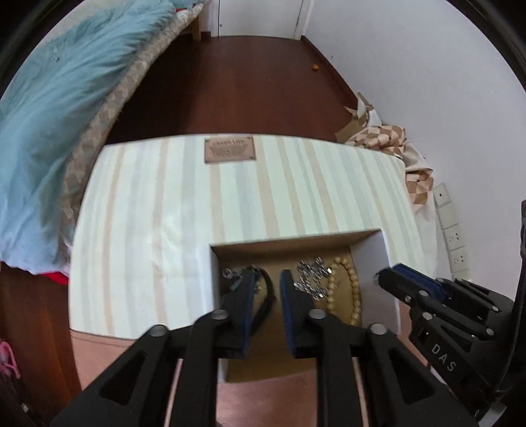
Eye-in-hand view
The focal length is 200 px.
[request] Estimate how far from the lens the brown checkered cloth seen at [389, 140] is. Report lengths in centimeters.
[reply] 57.6 centimeters
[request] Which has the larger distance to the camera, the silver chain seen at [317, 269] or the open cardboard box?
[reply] the silver chain
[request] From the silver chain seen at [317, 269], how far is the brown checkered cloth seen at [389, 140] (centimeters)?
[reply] 62.4 centimeters
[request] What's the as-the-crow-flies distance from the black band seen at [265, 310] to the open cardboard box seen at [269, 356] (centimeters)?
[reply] 5.7 centimeters
